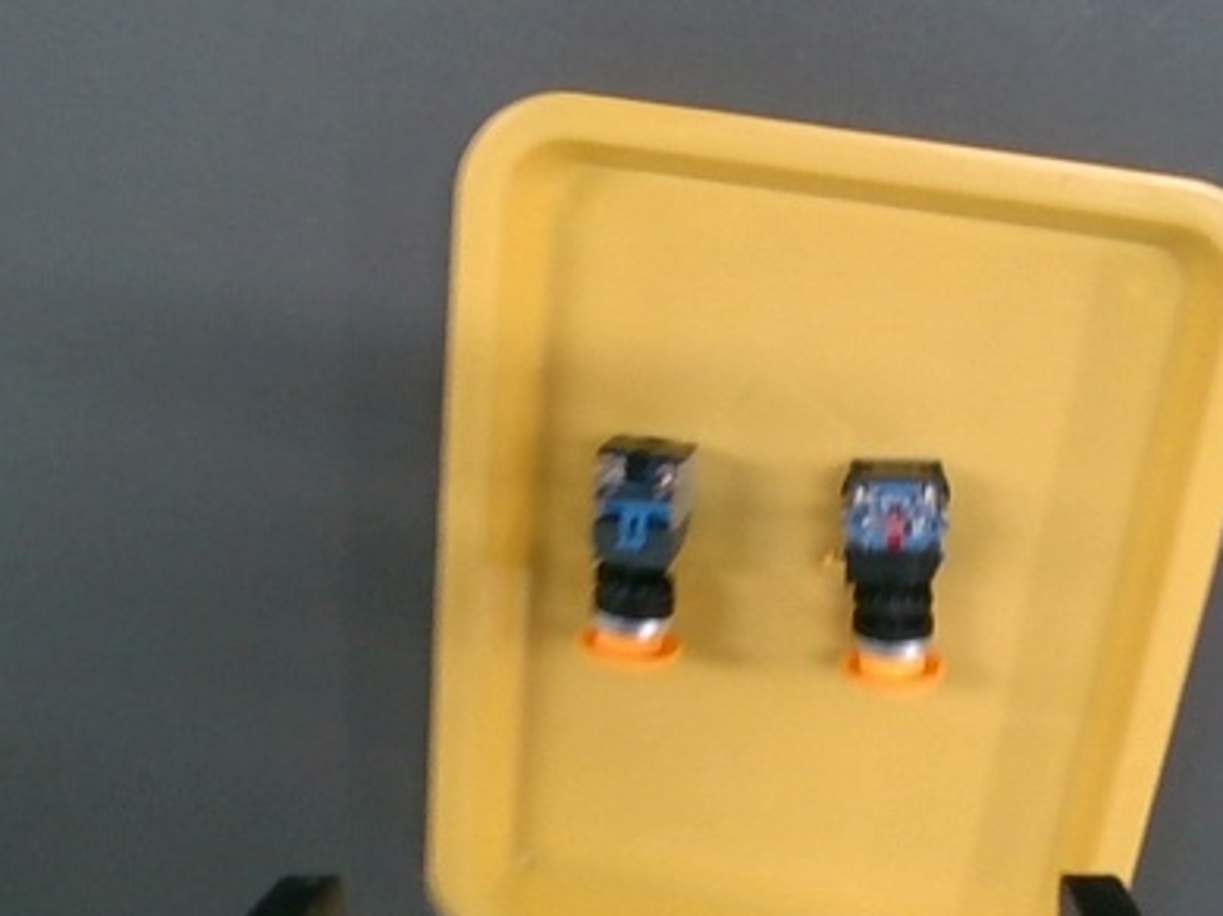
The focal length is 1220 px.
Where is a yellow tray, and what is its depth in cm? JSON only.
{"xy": [738, 823], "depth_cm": 49.2}
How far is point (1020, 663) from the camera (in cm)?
45.9
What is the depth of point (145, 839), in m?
0.53
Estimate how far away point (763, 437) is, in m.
0.44
